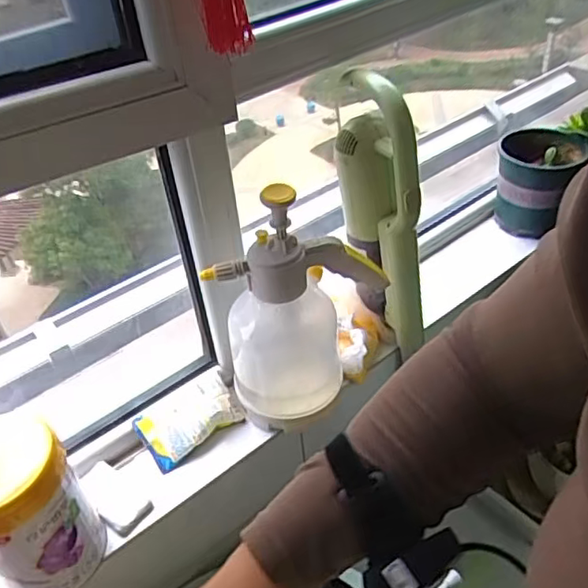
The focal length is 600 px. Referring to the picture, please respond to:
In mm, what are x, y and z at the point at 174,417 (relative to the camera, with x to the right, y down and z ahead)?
(-166, 171, 820)

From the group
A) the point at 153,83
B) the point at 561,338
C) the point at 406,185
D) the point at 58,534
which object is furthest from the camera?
the point at 406,185

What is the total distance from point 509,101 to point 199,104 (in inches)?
59.89

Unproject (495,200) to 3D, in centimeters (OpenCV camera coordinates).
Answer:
(38.4, -17.7, 114.3)

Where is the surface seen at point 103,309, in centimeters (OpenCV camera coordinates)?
(-41.5, 3.5, 129.5)

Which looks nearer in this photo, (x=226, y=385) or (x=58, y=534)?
(x=58, y=534)

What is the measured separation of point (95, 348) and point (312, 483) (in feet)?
3.171

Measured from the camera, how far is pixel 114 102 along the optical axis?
500mm

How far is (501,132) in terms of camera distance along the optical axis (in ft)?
5.919

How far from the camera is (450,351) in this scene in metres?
0.419

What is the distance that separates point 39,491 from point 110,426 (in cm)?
23.4

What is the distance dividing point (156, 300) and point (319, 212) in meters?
0.505

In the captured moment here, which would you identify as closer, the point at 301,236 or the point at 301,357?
the point at 301,357

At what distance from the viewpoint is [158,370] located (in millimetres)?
1208

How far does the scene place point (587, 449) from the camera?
266mm

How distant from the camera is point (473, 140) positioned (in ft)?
5.748

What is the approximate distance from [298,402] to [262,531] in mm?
397

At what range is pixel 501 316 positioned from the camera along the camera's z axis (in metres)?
0.386

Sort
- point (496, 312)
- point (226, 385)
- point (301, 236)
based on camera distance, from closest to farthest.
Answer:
1. point (496, 312)
2. point (226, 385)
3. point (301, 236)

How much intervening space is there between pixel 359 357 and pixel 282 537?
459 mm

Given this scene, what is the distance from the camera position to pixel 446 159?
5.660 feet

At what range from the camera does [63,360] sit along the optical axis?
49.25 inches
